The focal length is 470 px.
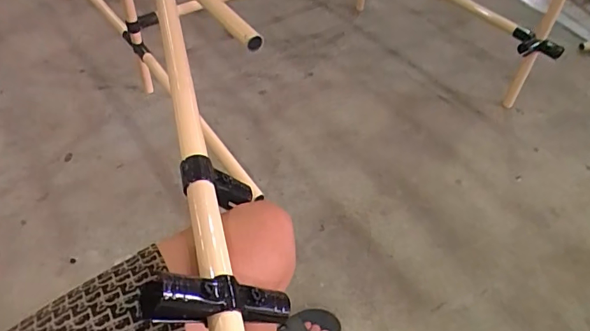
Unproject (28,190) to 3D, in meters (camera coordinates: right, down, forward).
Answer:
(-0.614, 0.056, 1.082)

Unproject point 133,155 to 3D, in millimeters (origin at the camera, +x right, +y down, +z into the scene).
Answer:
(-407, -25, 1185)

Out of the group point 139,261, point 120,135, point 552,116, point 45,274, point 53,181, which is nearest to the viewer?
point 139,261

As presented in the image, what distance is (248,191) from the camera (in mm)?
510

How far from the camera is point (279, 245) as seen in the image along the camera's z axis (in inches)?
17.91

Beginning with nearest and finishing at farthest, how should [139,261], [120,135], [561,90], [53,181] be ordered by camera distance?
1. [139,261]
2. [53,181]
3. [120,135]
4. [561,90]

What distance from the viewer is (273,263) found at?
44.6 centimetres

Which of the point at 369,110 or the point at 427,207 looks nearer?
the point at 427,207

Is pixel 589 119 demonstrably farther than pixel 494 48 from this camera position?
No

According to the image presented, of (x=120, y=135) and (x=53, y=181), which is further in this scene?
(x=120, y=135)

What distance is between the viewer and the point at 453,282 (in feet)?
3.231

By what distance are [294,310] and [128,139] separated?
2.059ft

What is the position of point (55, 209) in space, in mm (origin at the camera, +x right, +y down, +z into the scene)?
(-534, 97, 1046)

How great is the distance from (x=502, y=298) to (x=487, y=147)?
18.22 inches

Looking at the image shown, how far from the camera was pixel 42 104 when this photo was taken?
4.369 ft

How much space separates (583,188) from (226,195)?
1037 mm

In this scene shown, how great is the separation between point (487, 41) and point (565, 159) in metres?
0.540

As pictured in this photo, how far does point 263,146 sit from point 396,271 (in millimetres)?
469

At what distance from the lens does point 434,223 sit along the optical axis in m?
1.077

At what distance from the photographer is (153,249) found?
437 mm

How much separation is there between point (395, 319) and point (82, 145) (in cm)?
85.7

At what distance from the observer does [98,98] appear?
1.278 m

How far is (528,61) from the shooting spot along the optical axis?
128.4 cm
